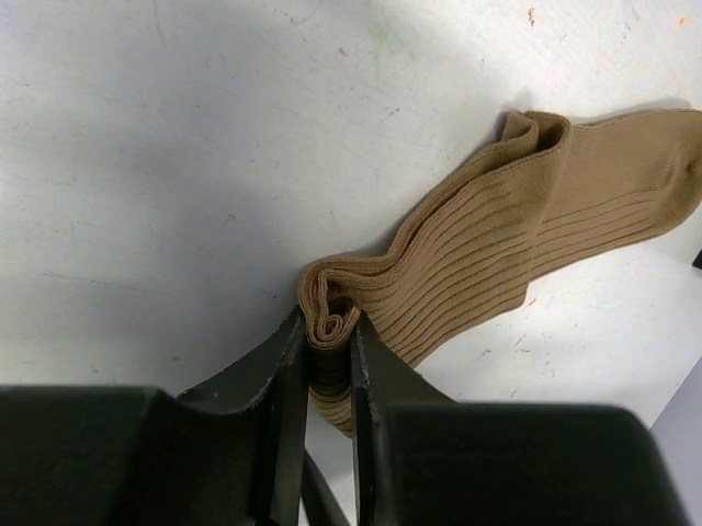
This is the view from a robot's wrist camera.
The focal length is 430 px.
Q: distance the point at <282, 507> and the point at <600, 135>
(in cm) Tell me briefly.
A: It comes to 20.0 cm.
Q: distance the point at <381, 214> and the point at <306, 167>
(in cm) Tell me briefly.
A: It comes to 3.6 cm.
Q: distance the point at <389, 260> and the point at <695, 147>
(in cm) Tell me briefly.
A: It comes to 20.4 cm.
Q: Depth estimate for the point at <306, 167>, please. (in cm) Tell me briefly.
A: Roughly 12.8 cm from the viewpoint.
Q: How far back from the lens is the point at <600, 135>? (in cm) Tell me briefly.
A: Its depth is about 19.4 cm.
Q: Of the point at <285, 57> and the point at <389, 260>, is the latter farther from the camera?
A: Yes.
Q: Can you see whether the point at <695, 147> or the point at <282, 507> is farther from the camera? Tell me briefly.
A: The point at <695, 147> is the more distant one.
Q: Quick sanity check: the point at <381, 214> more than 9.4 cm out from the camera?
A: Yes.
